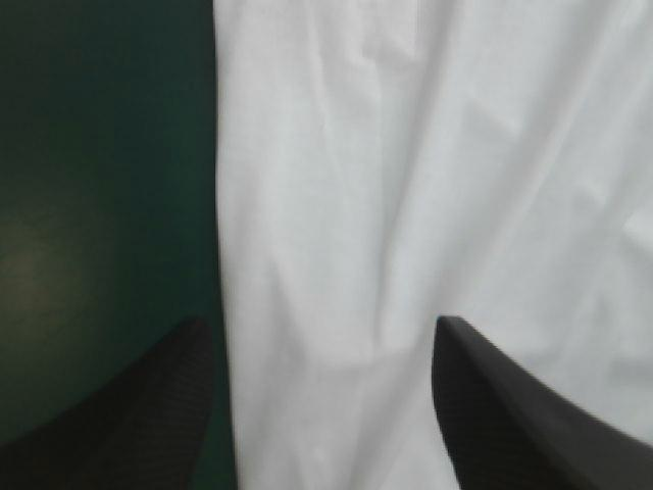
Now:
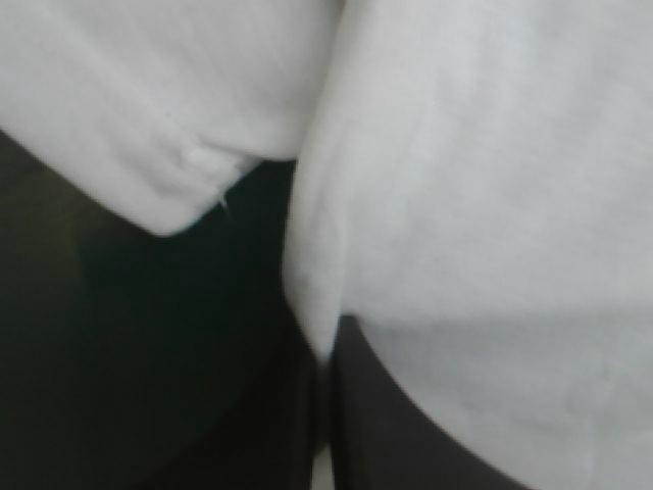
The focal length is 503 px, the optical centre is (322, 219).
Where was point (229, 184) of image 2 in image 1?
out of view
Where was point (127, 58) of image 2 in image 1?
out of view
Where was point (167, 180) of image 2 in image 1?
out of view
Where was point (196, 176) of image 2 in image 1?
out of view
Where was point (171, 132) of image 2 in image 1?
out of view
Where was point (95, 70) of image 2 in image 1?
out of view
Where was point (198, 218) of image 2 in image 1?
out of view
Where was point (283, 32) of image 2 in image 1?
out of view
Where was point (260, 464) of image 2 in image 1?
on the gripper
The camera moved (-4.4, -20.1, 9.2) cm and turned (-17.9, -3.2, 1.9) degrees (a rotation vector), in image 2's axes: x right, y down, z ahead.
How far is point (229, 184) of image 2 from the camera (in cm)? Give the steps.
In image 1: out of view, so can't triangulate
Depth by eye ~ 10.9 cm
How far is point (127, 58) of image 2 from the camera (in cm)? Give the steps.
In image 1: out of view, so can't triangulate
Depth by eye ~ 10.1 cm
